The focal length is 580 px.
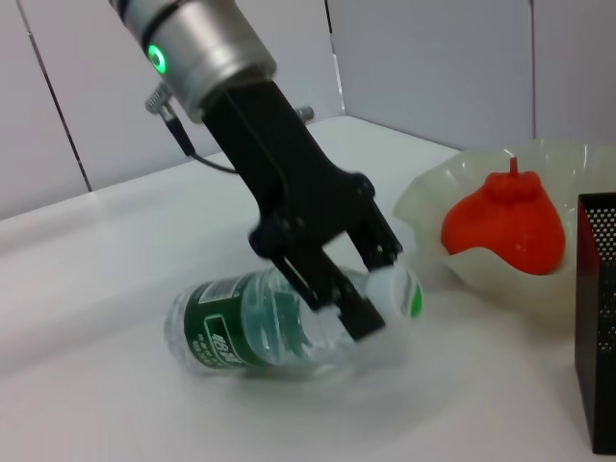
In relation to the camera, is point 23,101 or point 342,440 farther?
point 23,101

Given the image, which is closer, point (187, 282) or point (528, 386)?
point (528, 386)

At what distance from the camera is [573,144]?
0.503 m

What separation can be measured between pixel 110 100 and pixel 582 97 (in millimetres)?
580

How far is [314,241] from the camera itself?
27.2 centimetres

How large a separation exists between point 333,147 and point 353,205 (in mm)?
519

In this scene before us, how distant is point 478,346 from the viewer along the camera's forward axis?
14.80 inches

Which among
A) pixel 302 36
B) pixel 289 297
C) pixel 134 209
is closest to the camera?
pixel 289 297

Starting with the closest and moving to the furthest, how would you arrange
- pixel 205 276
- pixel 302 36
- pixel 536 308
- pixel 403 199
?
pixel 536 308 < pixel 403 199 < pixel 205 276 < pixel 302 36

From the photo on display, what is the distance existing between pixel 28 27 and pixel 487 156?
573 millimetres

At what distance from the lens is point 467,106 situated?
2.145ft

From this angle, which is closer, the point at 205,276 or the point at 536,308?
the point at 536,308

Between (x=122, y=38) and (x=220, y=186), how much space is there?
0.236 metres

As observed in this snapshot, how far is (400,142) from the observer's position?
0.759m

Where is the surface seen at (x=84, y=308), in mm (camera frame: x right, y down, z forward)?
(-201, 67, 513)

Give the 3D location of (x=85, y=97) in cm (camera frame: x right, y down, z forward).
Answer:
(-30.1, -17.7, 77.3)

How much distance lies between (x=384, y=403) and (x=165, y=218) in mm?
405

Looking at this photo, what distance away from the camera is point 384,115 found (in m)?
0.822

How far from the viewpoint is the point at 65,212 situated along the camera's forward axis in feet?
2.441

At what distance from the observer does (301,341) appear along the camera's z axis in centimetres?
31.9

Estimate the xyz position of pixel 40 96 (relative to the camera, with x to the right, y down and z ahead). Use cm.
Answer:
(-35.0, -17.3, 75.3)

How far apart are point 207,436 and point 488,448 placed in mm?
160

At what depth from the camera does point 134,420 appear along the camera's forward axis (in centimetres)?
37.2
